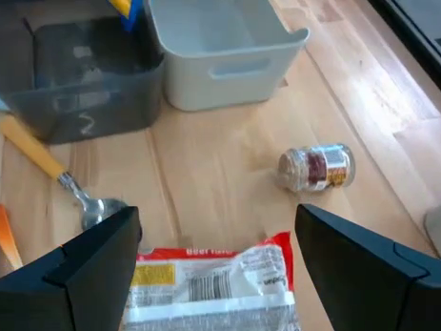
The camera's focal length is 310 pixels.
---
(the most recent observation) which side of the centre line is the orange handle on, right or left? Left
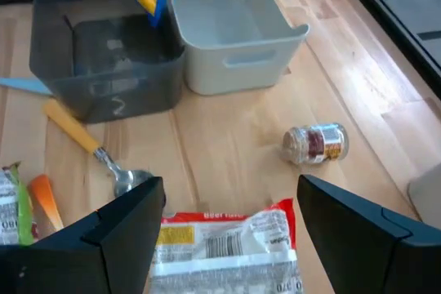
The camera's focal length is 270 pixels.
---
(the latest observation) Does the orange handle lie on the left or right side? Left
